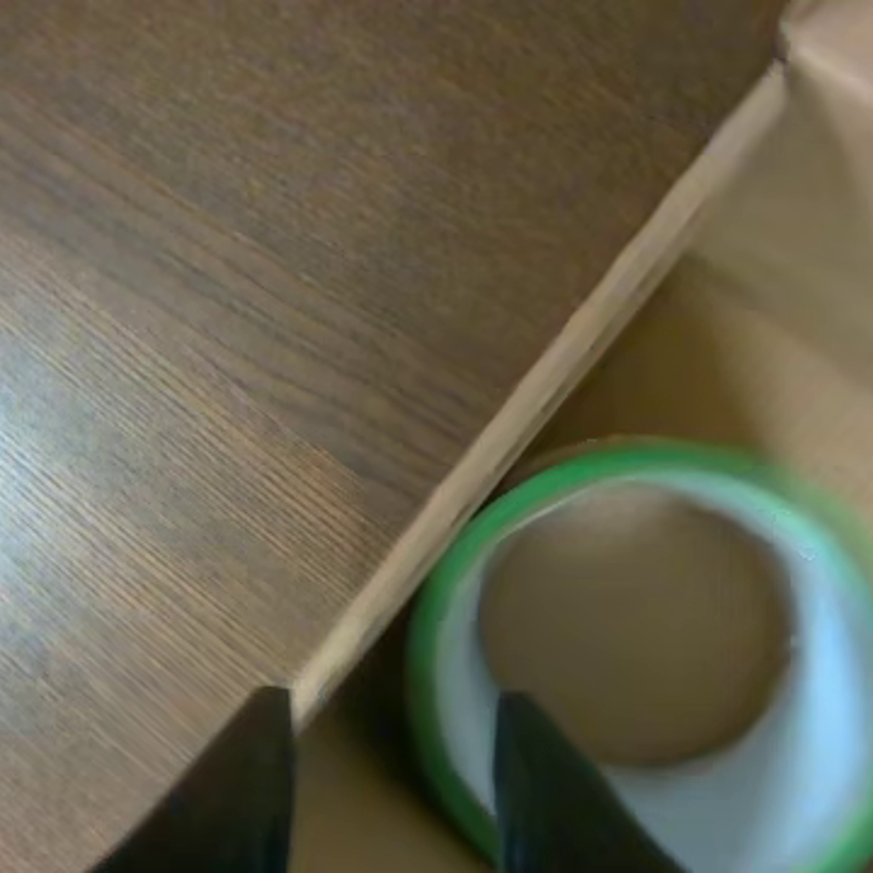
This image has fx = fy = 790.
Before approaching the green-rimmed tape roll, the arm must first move 8 centimeters to the right and 7 centimeters down.
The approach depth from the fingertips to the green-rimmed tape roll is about 5 centimeters.
